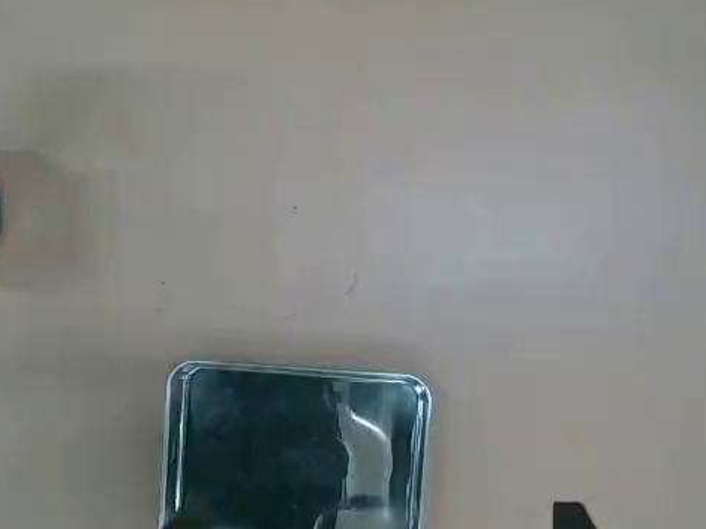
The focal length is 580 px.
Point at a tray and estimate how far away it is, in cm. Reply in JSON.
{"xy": [296, 459], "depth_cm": 59.3}
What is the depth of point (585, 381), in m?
0.610
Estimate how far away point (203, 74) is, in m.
0.582
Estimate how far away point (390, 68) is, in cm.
58.9
